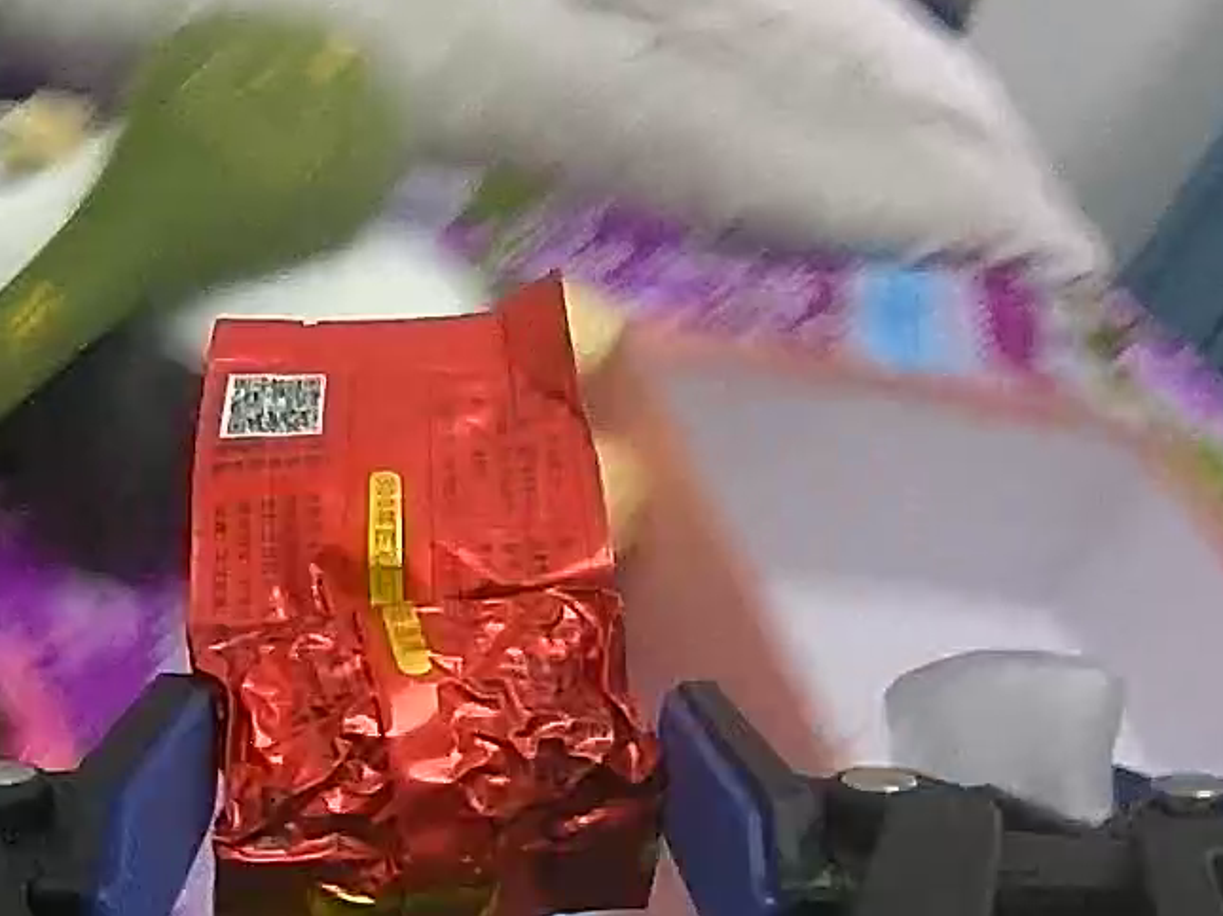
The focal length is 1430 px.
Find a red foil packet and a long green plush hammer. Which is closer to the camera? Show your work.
Red foil packet: pixel (406, 615), depth ≈ 16.3 cm
Long green plush hammer: pixel (258, 145), depth ≈ 47.9 cm
Comparison: 16.3 < 47.9
Answer: red foil packet
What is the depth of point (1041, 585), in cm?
67.8
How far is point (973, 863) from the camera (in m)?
0.087
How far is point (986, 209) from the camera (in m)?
1.011
